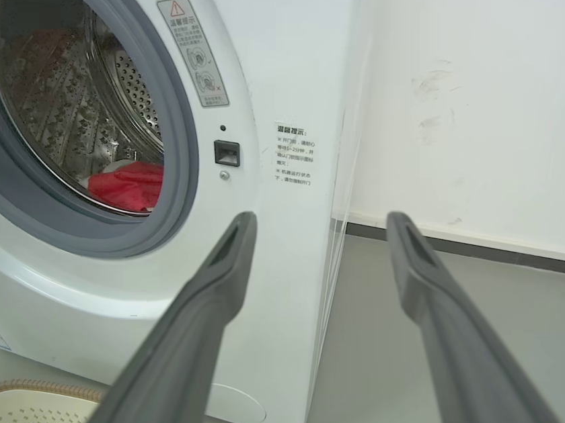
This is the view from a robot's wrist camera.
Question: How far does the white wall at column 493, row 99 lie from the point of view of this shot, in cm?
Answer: 70.4

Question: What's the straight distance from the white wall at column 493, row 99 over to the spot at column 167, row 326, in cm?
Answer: 85.9

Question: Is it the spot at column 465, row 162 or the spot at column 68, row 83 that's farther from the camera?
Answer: spot at column 465, row 162

